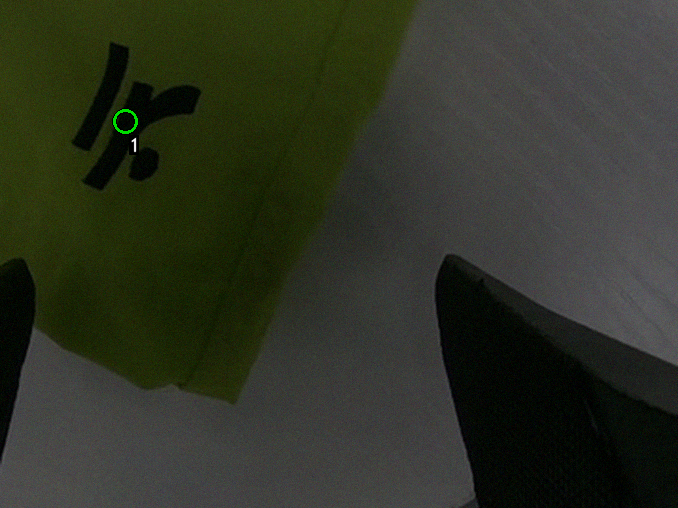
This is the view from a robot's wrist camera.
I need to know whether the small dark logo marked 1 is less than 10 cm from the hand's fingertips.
Yep.
